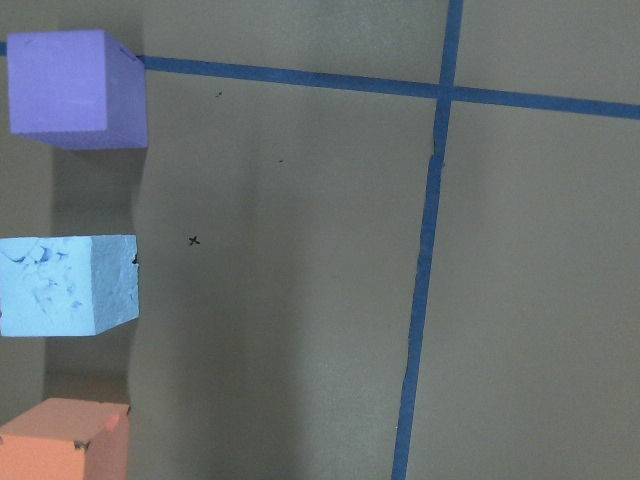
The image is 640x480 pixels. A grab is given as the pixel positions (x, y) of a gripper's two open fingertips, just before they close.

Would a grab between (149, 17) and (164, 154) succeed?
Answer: No

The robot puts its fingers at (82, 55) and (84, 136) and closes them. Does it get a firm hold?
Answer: No

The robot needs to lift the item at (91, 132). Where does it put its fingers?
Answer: [[75, 28], [92, 164]]

